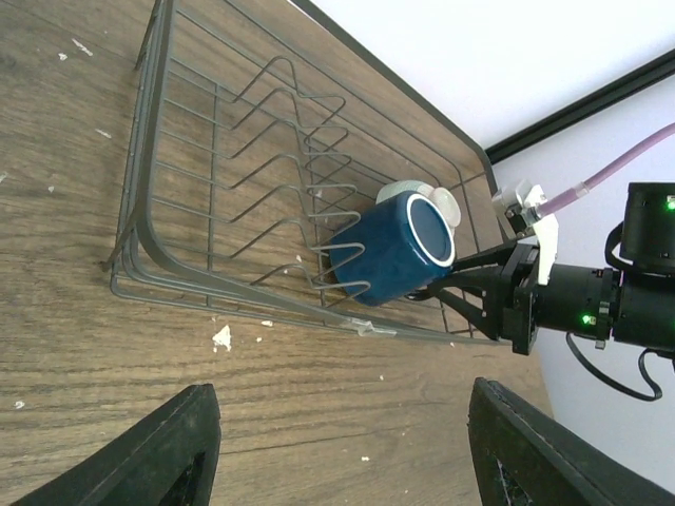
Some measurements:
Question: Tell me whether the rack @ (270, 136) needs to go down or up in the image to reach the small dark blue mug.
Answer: down

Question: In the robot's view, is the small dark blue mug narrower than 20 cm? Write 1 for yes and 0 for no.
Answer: 1

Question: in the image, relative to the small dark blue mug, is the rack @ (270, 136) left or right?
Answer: left

